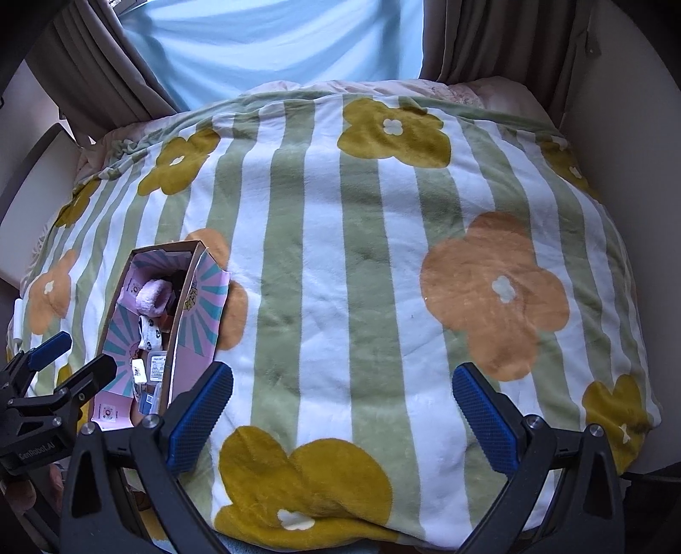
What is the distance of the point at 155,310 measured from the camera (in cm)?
35.4

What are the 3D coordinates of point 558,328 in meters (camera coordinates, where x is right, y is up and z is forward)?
(0.358, -0.064, 0.314)

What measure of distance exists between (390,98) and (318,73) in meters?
0.465

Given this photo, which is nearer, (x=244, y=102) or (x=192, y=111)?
(x=244, y=102)

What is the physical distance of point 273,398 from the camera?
1.090 feet

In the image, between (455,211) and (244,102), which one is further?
(244,102)

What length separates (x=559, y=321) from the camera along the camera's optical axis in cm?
31.8

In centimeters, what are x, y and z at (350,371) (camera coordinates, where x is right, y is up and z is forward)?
(1.4, -11.2, 34.5)

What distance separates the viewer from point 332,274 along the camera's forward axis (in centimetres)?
40.6

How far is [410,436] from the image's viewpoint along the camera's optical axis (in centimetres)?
26.8

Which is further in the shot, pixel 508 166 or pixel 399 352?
pixel 508 166

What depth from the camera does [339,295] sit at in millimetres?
393

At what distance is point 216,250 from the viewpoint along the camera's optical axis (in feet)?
1.439

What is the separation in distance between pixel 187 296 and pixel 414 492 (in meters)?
0.374

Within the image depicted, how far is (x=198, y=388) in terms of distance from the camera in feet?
0.287

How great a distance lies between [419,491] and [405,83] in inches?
35.26

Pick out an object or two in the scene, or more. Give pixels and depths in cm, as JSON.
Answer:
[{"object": "cardboard box", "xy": [187, 333], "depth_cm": 29.8}]

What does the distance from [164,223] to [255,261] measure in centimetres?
26.2
